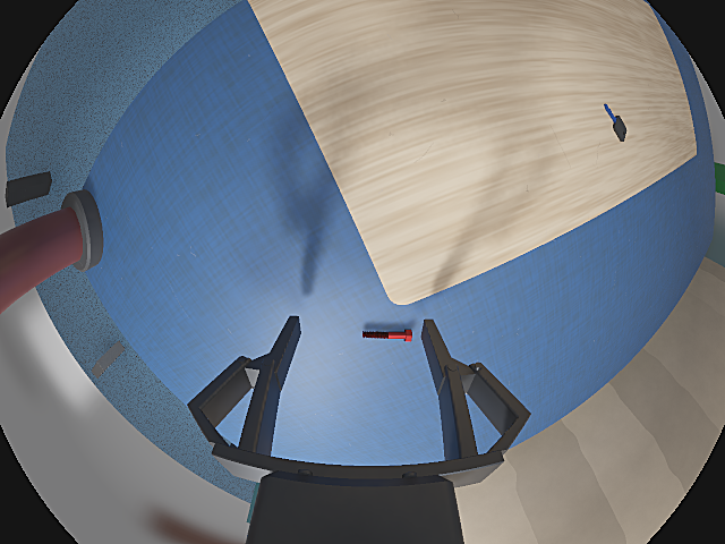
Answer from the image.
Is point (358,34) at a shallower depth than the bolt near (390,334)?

Yep

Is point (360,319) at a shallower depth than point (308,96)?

Nope

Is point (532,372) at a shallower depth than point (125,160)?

Nope

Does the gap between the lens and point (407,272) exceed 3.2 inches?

Yep

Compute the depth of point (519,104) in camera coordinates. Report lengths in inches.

4.7 inches

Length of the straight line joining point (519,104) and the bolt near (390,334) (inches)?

7.7 inches

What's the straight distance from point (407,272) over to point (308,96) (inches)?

5.2 inches

